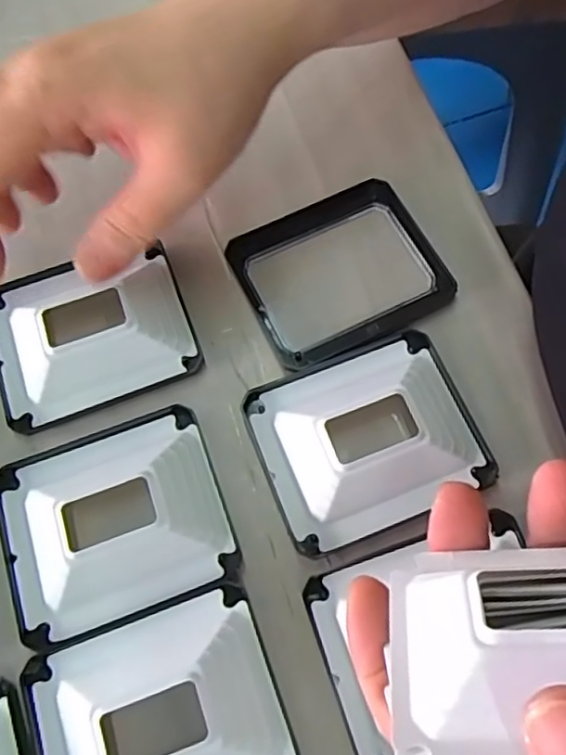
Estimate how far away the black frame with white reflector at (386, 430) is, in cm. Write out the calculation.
Edges: (270, 480), (464, 404)
Real size ~ 7.8 cm
Size in the image = sqrt((464 - 270)**2 + (480 - 404)**2) = 208 px
Focal length ~ 640 px
Depth = focal length * real size / size in the image = 640 * 7.8 / 208 = 24.0 cm
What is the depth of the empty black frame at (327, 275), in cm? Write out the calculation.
Edges: (254, 311), (425, 237)
Real size ~ 7.9 cm
Size in the image = sqrt((425 - 254)**2 + (311 - 237)**2) = 186 px
Depth = focal length * real size / size in the image = 640 * 7.9 / 186 = 27.2 cm
